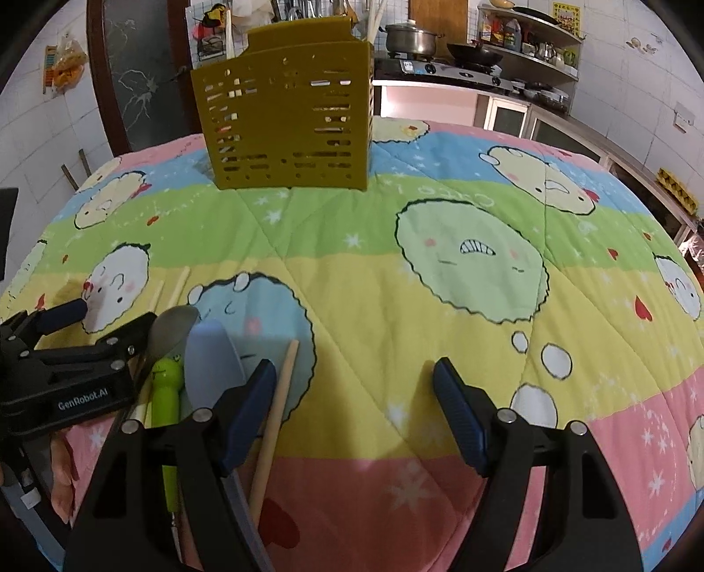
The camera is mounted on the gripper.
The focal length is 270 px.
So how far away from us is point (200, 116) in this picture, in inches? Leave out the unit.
7.0

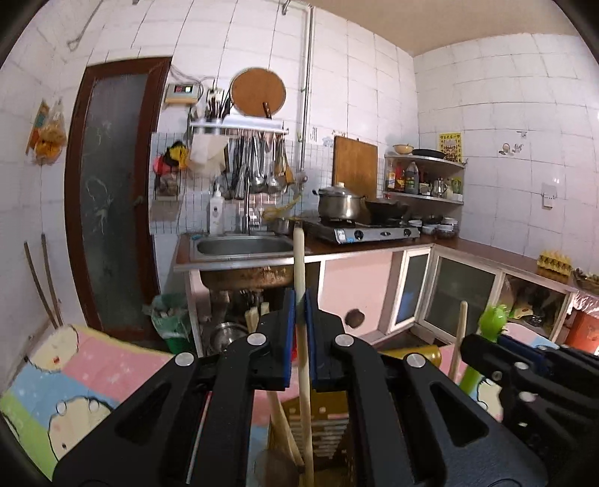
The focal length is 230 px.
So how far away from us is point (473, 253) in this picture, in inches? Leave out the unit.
46.2

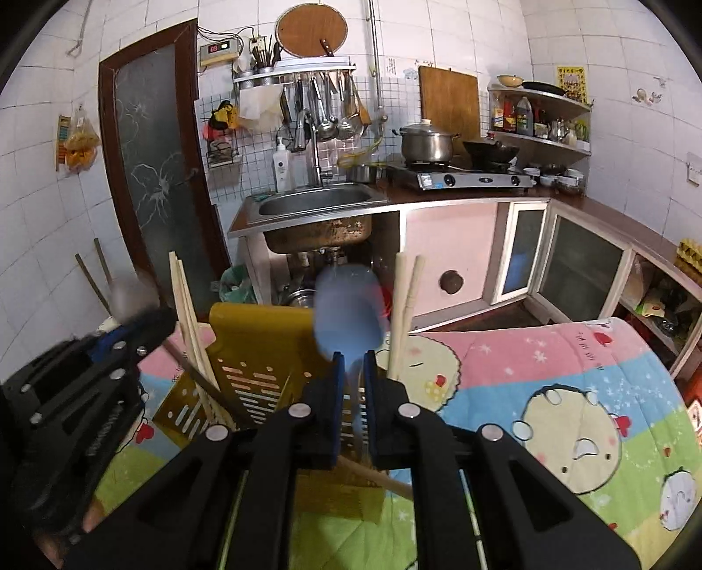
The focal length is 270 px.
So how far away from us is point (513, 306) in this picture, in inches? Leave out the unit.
59.1

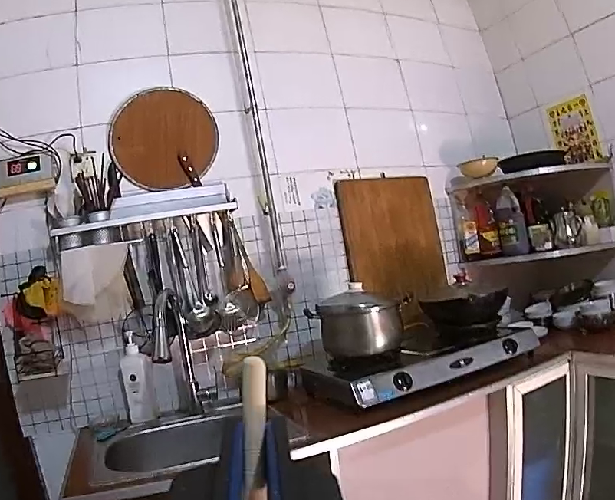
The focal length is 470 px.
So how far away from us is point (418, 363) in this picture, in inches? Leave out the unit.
48.6

